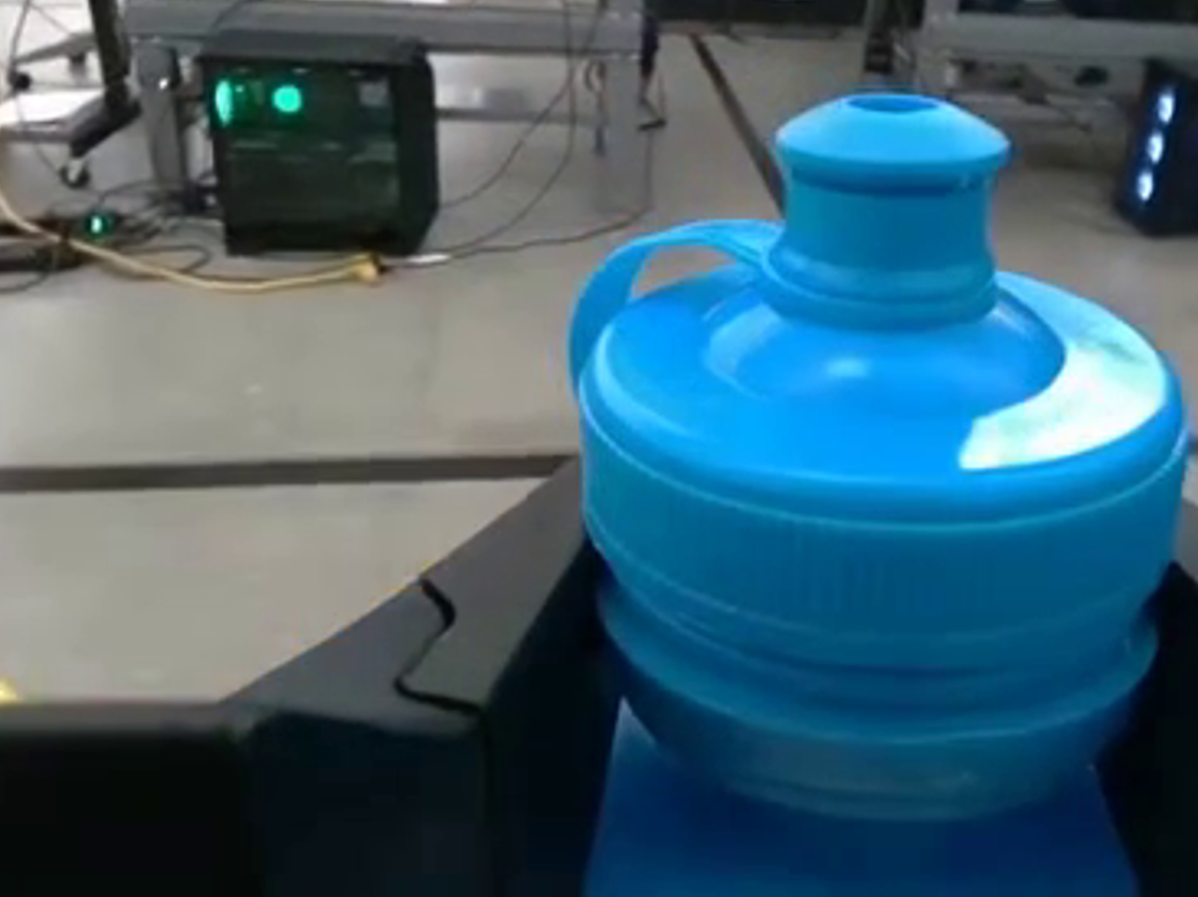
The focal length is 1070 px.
Moving the blue bottle over to the cap at x=669, y=672 requires a horizontal shift in the frame to the left.
The way the cap at x=669, y=672 must go, vertically in the frame, to land at the blue bottle is up.
